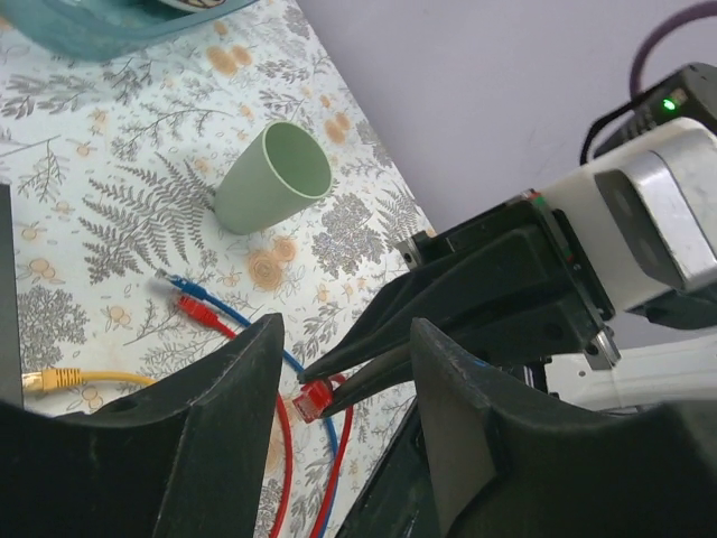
The span of the green cup seen at x=292, y=174 from edge to edge is 6.7cm.
The estimate for the length of the green cup seen at x=292, y=174 is 11.7cm.
